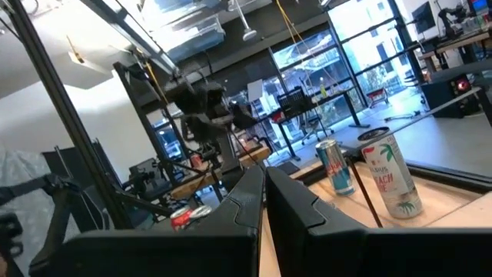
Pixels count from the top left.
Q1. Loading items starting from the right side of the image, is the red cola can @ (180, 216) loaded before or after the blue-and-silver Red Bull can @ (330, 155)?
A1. after

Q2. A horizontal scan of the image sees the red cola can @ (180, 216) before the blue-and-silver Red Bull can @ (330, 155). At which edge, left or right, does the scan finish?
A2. right

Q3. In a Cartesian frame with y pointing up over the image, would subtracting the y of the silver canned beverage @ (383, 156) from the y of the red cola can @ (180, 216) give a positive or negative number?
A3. negative

